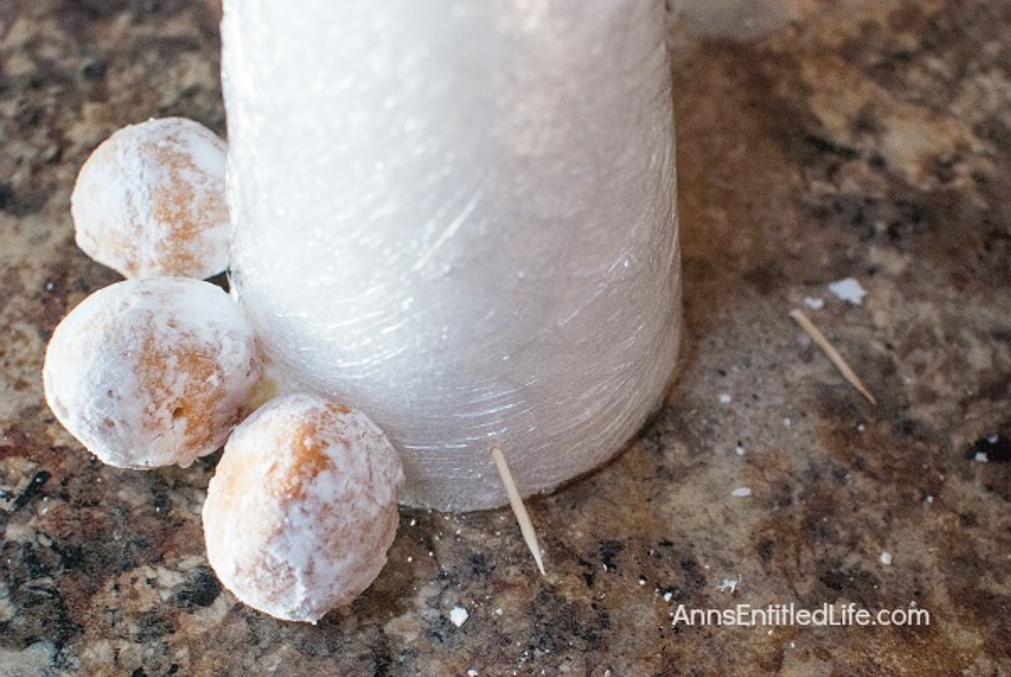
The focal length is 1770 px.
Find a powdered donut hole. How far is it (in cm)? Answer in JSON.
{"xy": [302, 507], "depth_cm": 31.5}
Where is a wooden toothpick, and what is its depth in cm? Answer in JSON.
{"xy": [518, 507], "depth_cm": 34.2}
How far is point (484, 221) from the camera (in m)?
0.31
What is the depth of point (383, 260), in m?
0.32
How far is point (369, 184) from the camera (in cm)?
31.3
